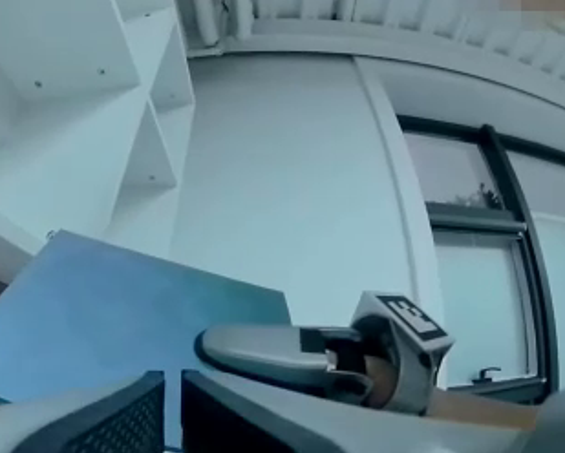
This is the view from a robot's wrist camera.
Give me the range from the camera to the surface at [244, 337]. (Unit: centimetres) Answer in a sentence. Its depth is about 16.3 centimetres.
Give me the range from the camera to the surface at [302, 97]. (Unit: centimetres) Answer in a sentence. Its depth is about 132.6 centimetres.
Give me the range from the camera to the surface at [88, 108]. (Unit: centimetres) Answer in a sentence. Its depth is about 33.7 centimetres.
Give me the range from the camera to the surface at [114, 262]. (Unit: centimetres) Answer in a sentence. Its depth is about 17.9 centimetres.
